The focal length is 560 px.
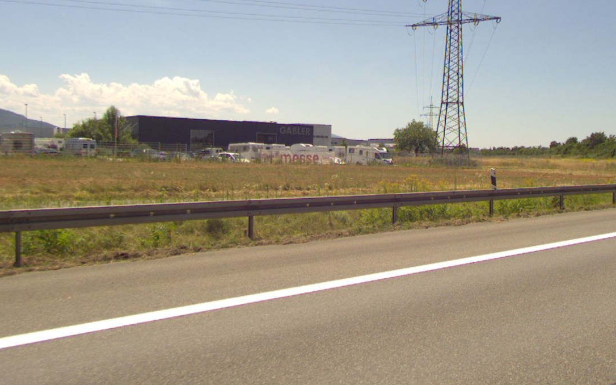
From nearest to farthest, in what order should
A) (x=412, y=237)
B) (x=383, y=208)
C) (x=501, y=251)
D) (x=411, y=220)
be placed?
1. (x=501, y=251)
2. (x=412, y=237)
3. (x=411, y=220)
4. (x=383, y=208)

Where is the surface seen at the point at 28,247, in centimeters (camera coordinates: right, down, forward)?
(-498, 92, 1037)

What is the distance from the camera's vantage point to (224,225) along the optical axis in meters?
13.6

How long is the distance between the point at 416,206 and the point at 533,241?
20.0 feet

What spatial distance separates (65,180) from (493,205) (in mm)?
13607

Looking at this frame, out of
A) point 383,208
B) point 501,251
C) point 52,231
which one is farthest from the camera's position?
point 383,208

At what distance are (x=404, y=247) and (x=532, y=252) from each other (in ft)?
6.97

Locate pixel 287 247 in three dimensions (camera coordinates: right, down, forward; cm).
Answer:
(-34, 91, 987)

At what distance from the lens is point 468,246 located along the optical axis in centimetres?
982

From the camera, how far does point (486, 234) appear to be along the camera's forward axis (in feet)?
37.5

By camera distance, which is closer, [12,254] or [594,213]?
[12,254]

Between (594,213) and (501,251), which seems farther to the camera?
(594,213)

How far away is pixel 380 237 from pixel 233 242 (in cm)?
289

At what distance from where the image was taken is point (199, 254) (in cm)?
911

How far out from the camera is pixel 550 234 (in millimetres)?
11344

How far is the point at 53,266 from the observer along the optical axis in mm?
8093

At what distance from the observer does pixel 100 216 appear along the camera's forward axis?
9119mm

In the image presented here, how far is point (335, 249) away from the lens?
9596 millimetres

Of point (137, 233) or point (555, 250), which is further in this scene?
point (137, 233)

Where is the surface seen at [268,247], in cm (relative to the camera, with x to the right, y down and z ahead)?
(-66, 91, 983)

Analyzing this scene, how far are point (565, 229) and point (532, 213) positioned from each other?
369 cm

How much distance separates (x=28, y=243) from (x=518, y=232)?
949 centimetres

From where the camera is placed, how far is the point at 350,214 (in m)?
15.8
